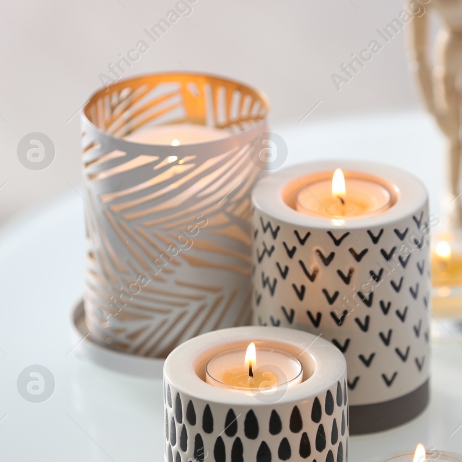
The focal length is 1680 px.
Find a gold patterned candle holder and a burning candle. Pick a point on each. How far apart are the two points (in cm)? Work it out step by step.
Gold patterned candle holder: at (169, 209), depth ≈ 68.6 cm
Burning candle: at (176, 134), depth ≈ 72.4 cm
Difference across the image ≈ 3.4 cm
Depth difference = 72.4 − 68.6 = 3.8 cm
Distance = √(difference across the image² + depth difference²) = √(3.4² + 3.8²) = 5.1 cm
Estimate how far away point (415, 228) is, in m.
0.667
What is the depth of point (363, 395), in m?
0.676
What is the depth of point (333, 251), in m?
0.654
